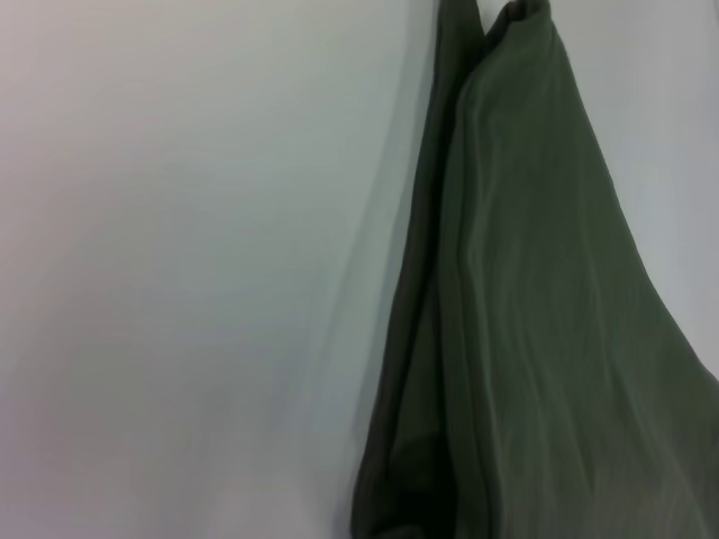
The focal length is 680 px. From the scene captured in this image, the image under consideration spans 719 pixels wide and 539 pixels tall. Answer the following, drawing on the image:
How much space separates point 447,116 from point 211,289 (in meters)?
0.129

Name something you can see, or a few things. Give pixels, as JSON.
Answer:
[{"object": "shirt", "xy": [528, 338]}]

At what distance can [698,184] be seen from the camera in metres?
0.726

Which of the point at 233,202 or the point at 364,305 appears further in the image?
the point at 364,305

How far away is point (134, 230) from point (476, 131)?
0.141 meters

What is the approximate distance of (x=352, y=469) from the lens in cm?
18.3

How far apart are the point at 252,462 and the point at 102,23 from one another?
0.096 metres

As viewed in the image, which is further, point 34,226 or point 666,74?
point 666,74

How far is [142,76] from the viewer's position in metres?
0.138

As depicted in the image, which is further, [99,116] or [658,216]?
[658,216]

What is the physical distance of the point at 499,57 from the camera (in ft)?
0.792

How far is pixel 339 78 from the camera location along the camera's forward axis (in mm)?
196

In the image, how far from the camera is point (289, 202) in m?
0.172

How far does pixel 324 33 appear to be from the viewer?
192 millimetres

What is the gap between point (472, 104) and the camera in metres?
0.235

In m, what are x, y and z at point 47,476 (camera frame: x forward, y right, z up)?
(0.114, -0.050, -0.034)

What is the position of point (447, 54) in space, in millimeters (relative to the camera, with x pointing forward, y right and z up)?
(248, 35, 79)

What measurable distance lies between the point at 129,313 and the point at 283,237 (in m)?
0.049
